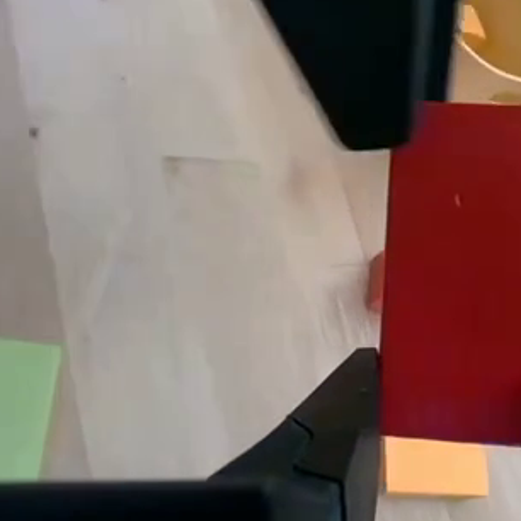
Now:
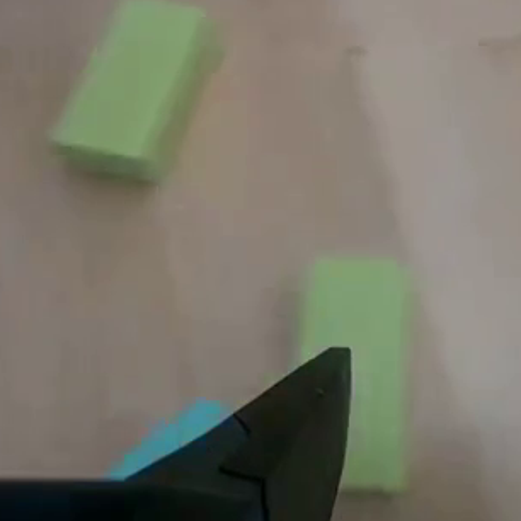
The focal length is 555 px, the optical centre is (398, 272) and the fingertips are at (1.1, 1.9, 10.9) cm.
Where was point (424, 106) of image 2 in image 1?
[102, 202]
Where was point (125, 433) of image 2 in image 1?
out of view
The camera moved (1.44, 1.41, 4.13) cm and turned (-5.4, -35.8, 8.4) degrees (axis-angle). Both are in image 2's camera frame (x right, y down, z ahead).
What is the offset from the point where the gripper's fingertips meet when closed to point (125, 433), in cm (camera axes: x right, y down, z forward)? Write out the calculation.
In image 1: out of view, so can't triangulate
Estimated depth ≈ 14.9 cm
Right of the camera = (x − centre x) × depth ÷ focal length = (125 − 398) × 14.9 ÷ 555 = -7.3 cm
Down from the camera = (y − centre y) × depth ÷ focal length = (433 − 272) × 14.9 ÷ 555 = 4.3 cm
From the fingertips = (right, down, depth) − fingertips = (-7.3, 4.3, 14.9) − (1.1, 1.9, 10.9) = (-8.4, 2.4, 4.0) cm
Would the fingertips close on that exact spot? no
